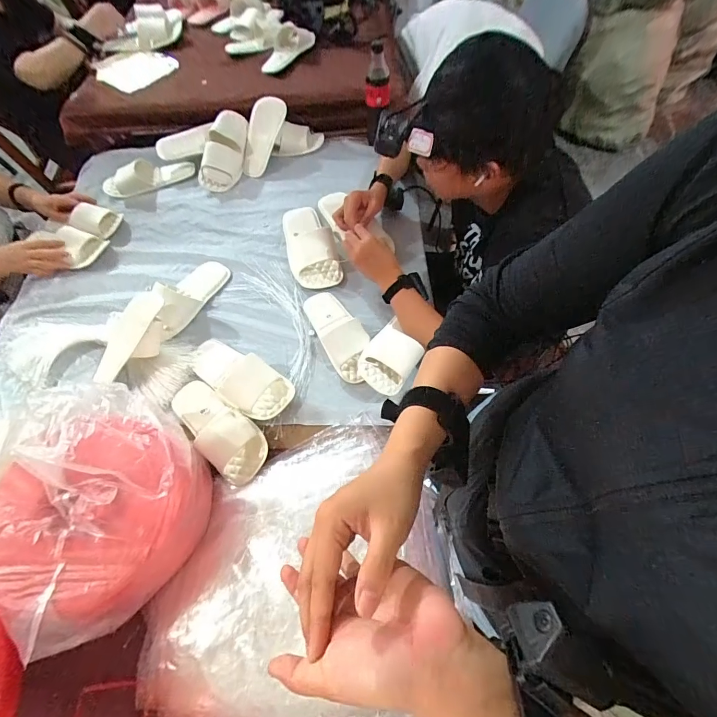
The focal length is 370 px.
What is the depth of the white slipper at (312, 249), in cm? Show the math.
Edges: (299, 208), (322, 290)
True size across the line of sight ≈ 20.4 cm
Apparent size = sqrt((322 - 299)^2 + (290 - 208)^2) = 85 px
Depth = focal length * true size / apparent size = 370 * 20.4 / 85 = 88.8 cm
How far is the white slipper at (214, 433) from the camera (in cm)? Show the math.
Edges: (180, 389), (259, 471)
True size across the line of sight ≈ 20.7 cm
Apparent size = sqrt((259 - 180)^2 + (471 - 389)^2) = 114 px
Depth = focal length * true size / apparent size = 370 * 20.7 / 114 = 67.2 cm
